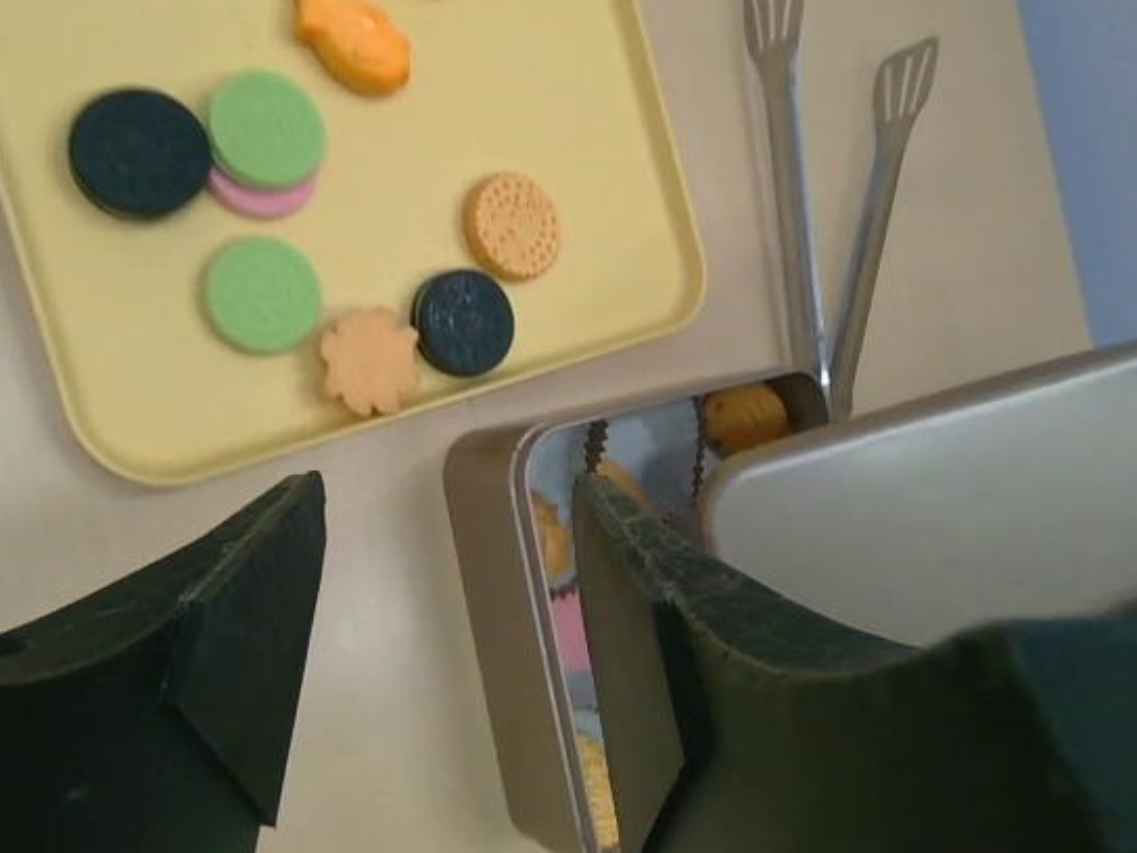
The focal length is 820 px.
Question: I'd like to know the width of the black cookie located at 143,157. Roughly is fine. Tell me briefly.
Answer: About 5 centimetres.

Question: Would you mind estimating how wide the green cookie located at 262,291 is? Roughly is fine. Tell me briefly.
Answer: About 4 centimetres, judging by the image.

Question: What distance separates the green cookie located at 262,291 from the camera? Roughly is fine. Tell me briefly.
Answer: Estimated at 30 centimetres.

